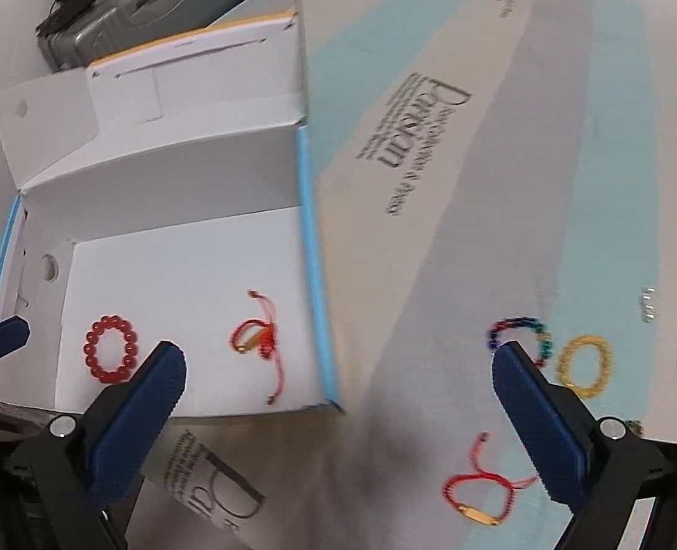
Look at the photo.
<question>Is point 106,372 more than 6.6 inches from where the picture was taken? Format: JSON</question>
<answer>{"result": true}</answer>
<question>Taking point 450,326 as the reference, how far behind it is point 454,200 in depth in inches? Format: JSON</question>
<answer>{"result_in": 2.5}</answer>
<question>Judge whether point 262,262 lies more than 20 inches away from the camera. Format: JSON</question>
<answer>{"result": false}</answer>
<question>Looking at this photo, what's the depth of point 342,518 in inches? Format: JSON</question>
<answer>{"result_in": 11.2}</answer>
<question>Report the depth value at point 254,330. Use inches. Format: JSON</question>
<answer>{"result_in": 14.1}</answer>
